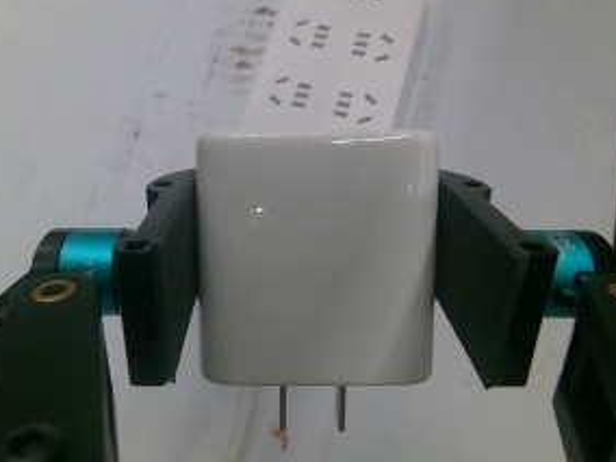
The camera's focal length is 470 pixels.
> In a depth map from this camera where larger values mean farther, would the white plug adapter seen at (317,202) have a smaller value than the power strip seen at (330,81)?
yes
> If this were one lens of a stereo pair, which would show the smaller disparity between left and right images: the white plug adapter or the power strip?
the power strip
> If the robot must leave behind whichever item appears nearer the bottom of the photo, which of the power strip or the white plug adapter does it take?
the power strip
